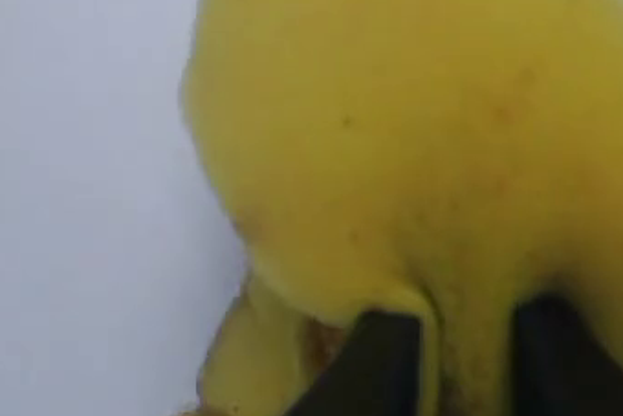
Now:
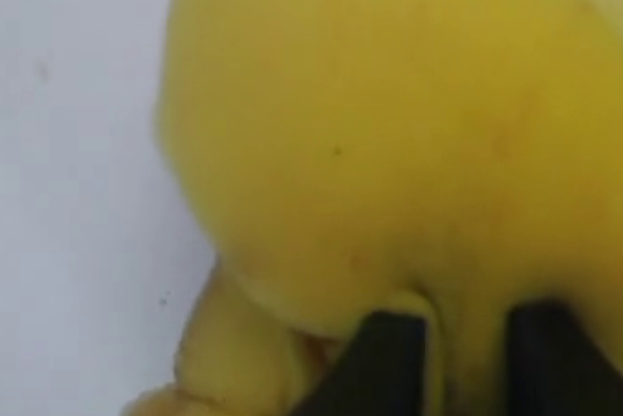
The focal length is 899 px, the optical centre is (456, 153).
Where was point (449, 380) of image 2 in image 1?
moved
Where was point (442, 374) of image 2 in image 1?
moved
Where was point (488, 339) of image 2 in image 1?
moved
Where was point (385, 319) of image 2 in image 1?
on the gripper
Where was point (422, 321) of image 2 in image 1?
on the gripper
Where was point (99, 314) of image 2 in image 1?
out of view
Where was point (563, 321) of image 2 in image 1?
on the gripper
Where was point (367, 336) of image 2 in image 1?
on the gripper
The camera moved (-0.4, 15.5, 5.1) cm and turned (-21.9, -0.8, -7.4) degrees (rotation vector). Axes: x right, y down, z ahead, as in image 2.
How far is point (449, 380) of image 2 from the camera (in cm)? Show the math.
Same point in image 1: it moved, so can't triangulate
Depth ≈ 11.3 cm
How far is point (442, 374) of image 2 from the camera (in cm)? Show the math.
Same point in image 1: it moved, so can't triangulate
Depth ≈ 11.3 cm
